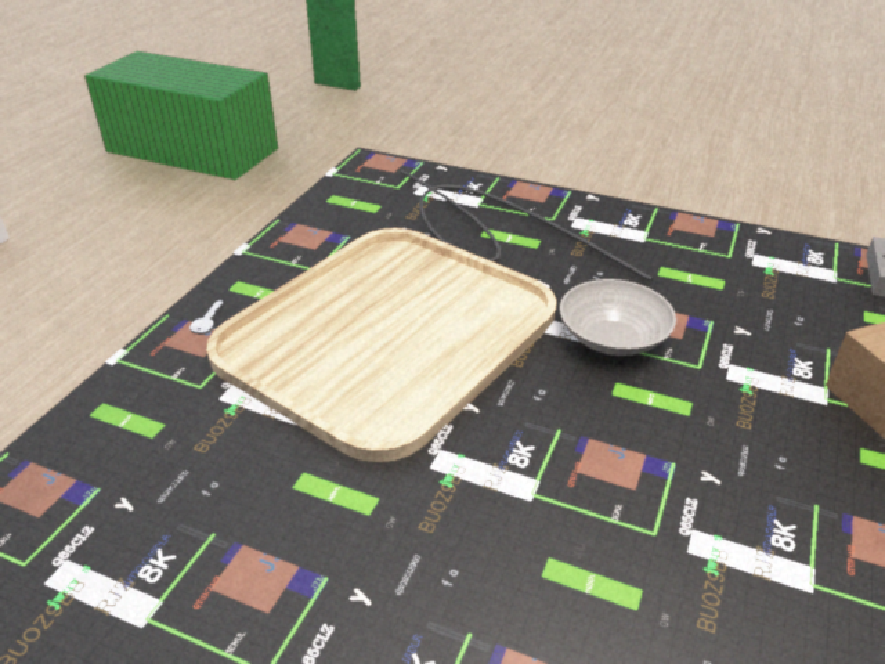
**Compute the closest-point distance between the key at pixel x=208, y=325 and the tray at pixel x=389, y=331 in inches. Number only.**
0.7

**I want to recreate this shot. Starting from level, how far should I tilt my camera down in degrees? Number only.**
38

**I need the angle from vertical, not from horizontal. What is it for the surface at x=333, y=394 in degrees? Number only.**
90

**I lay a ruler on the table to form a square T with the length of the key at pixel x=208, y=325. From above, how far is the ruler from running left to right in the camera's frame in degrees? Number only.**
13

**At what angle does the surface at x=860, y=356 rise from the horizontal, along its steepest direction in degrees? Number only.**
90

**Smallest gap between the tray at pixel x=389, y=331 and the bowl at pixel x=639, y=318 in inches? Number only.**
0.5

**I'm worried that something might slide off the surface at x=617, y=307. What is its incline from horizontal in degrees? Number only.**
40

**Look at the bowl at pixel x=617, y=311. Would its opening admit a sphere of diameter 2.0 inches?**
Yep

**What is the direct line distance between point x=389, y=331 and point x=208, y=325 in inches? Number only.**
6.9

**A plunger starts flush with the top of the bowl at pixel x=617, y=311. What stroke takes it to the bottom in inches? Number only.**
1.1

